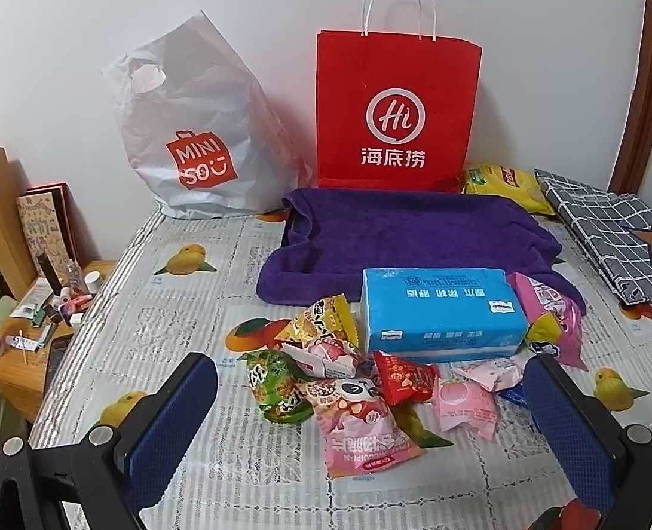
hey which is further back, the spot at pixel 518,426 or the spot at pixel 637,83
spot at pixel 637,83
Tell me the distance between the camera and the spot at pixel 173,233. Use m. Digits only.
0.531
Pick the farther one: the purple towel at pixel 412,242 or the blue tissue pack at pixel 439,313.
purple towel
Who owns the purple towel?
I can't tell who owns the purple towel from the photo.
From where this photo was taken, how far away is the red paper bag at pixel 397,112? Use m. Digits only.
0.478
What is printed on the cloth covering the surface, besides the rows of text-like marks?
It has pictures of fruit with leaves printed on it.
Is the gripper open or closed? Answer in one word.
Open
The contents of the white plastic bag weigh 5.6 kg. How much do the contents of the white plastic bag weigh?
The contents of the white plastic bag weigh 5.6 kg.
